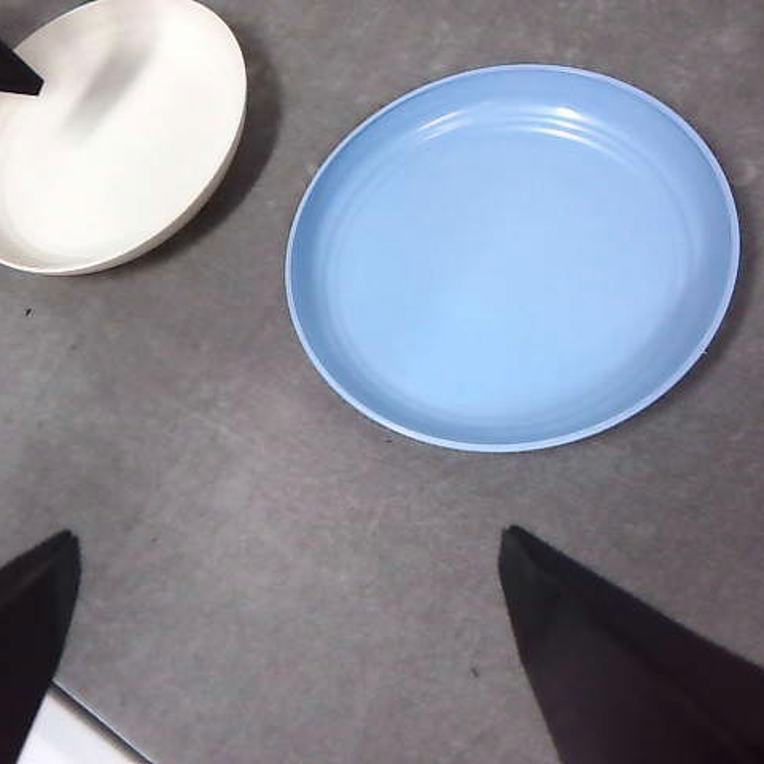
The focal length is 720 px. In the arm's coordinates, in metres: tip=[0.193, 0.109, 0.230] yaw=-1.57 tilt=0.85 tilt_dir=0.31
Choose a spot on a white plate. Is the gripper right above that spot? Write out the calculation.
White plate: at (94, 134)
Where the gripper would land: (451, 648)
Error right in the image ≈ -0.192 m
Error up in the image ≈ 0.306 m
Image right, in the arm's axes = (cos(yaw), sin(yaw)) = (cos(-1.57), sin(-1.57)) = (0.001, -1.000)
Image up, in the arm's axes = (-sin(yaw), cos(yaw)) = (1.000, 0.001)
Move = error right × image right + error up × image up = -0.192 × (0.001, -1.000) + 0.306 × (1.000, 0.001) = (0.306, 0.192) m
Goal = tip + move = (0.193, 0.109) + (0.306, 0.192) = (0.499, 0.301) m
Distance to move = √(0.306² + 0.192²) = 0.361 m
Lined up (within 0.02 m)? 0.361 ≥ 0.02, so no
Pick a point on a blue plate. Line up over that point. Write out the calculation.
Blue plate: at (513, 253)
Where the gripper would land: (451, 648)
Error right in the image ≈ 0.047 m
Error up in the image ≈ 0.178 m
Image right, in the arm's axes = (cos(yaw), sin(yaw)) = (cos(-1.57), sin(-1.57)) = (0.001, -1.000)
Image up, in the arm's axes = (-sin(yaw), cos(yaw)) = (1.000, 0.001)
Move = error right × image right + error up × image up = 0.047 × (0.001, -1.000) + 0.178 × (1.000, 0.001) = (0.178, -0.047) m
Goal = tip + move = (0.193, 0.109) + (0.178, -0.047) = (0.371, 0.062) m
Distance to move = √(0.178² + (-0.047)²) = 0.184 m
Already lined up (within 0.02 m)? 0.184 ≥ 0.02, so no
